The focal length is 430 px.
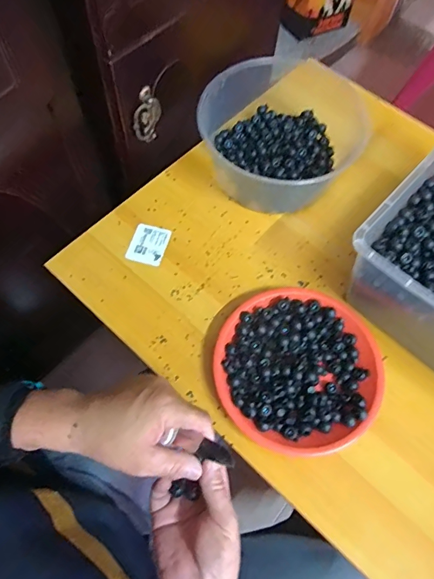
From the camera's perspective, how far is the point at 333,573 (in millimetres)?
528

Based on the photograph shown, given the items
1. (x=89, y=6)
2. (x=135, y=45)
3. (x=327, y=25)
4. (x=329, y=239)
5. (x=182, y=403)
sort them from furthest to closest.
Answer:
(x=327, y=25)
(x=329, y=239)
(x=135, y=45)
(x=89, y=6)
(x=182, y=403)

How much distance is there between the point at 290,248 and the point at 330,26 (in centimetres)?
116.3

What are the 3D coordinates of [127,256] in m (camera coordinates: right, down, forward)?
(-0.123, -0.045, 0.585)

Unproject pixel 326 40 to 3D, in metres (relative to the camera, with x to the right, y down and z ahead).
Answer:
(0.369, -0.837, 1.435)

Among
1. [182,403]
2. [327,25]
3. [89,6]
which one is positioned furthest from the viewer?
[327,25]

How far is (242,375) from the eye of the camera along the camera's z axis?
0.50 metres

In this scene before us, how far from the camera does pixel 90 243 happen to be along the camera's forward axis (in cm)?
58.9

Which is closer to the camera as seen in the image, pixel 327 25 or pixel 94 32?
pixel 94 32

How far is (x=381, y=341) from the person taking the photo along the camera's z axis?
560mm

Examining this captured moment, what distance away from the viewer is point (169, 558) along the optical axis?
0.38m

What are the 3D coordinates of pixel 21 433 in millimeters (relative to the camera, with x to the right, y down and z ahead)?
(-167, 123, 365)

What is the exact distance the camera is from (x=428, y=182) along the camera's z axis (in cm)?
53.7

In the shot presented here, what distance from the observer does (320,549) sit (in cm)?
53.6

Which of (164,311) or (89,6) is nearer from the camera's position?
(89,6)

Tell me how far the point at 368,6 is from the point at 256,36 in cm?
90.5

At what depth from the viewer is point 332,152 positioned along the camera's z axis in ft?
2.11

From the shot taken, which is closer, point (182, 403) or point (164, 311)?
point (182, 403)

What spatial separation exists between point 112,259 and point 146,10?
30.1cm

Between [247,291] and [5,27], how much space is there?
1.276ft

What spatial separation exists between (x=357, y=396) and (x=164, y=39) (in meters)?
0.50

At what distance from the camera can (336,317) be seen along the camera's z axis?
529 millimetres

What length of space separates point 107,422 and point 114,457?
2.9 cm
